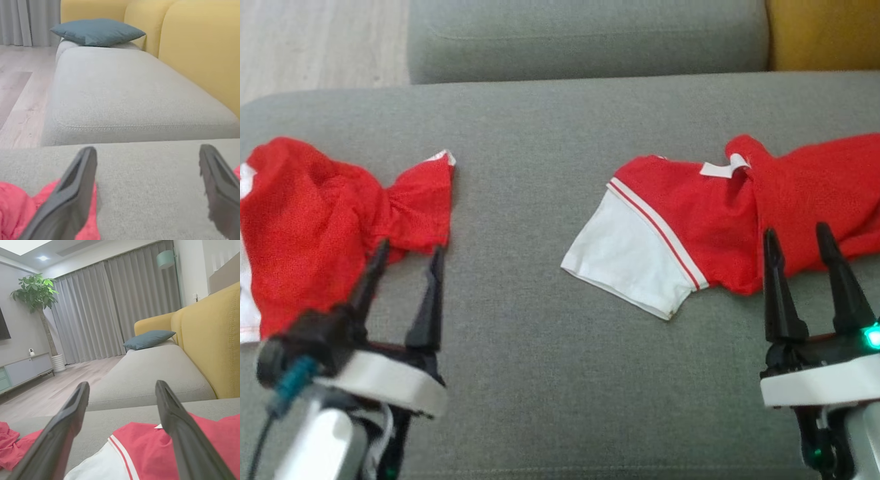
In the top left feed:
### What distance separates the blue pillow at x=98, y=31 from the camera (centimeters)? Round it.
169 cm.

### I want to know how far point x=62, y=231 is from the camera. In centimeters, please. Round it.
7 cm.

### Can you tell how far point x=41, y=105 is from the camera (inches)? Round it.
65 in.

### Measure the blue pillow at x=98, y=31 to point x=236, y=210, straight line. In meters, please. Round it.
1.73 m.

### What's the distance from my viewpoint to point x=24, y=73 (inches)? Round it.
93 in.

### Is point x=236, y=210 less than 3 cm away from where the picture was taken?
No.

